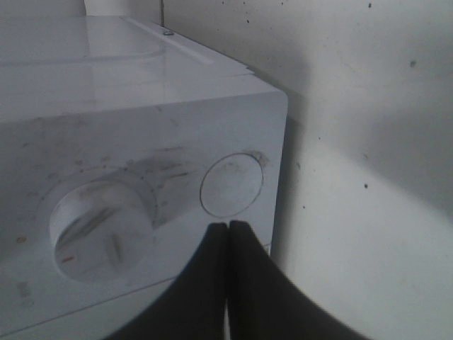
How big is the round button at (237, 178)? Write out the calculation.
True size ≈ 3.5 cm
Opposite edges: (206, 210), (256, 160)
Size in the image = √((256 − 206)² + (210 − 160)²) = 71 px
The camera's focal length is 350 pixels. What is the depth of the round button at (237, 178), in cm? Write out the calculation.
Distance = focal length × true size ÷ size in the image = 350 × 3.5 ÷ 71 = 17.3 cm
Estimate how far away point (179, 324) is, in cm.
6.4
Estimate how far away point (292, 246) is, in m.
0.219
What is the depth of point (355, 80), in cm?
15.5
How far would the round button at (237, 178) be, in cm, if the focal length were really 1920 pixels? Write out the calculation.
Distance = focal length × true size ÷ size in the image = 1920 × 3.5 ÷ 71 = 94.6 cm
